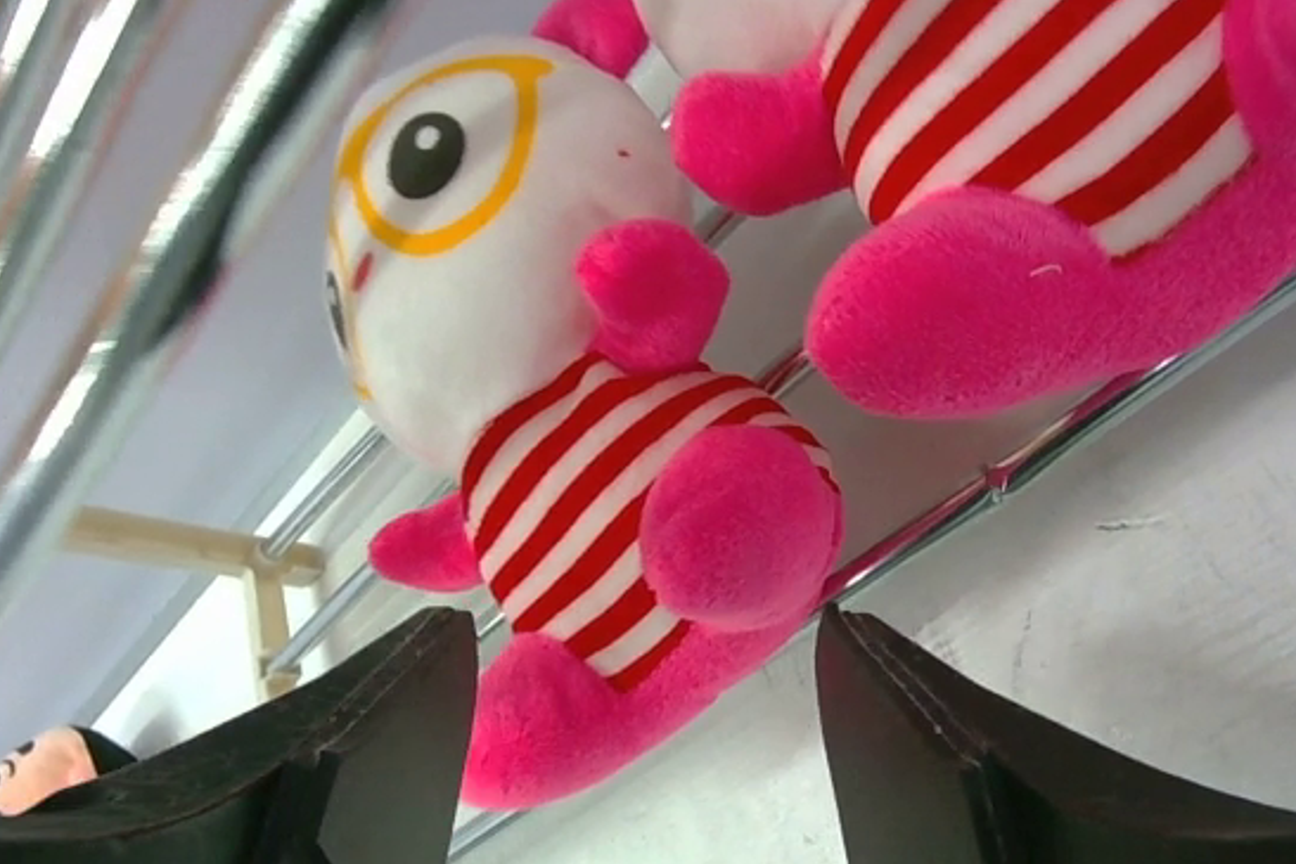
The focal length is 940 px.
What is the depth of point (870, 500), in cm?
24.7
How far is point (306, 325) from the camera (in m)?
0.439
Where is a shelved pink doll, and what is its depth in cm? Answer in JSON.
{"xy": [522, 285], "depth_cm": 20.2}
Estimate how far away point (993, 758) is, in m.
0.083
